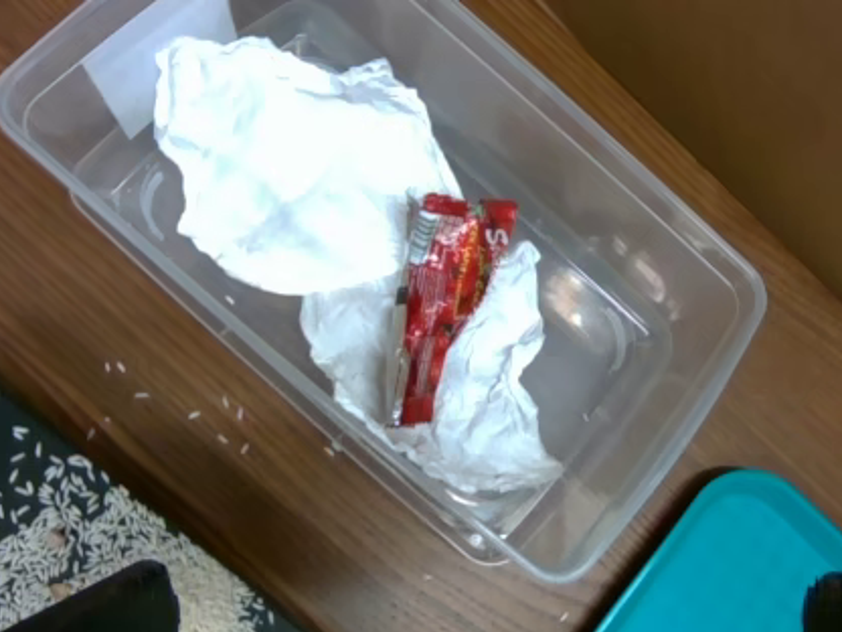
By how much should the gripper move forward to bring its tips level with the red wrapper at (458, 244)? about 285 millimetres
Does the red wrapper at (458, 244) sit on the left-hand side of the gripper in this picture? yep
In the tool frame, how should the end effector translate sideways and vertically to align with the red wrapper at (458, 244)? 20 millimetres left / 27 millimetres down
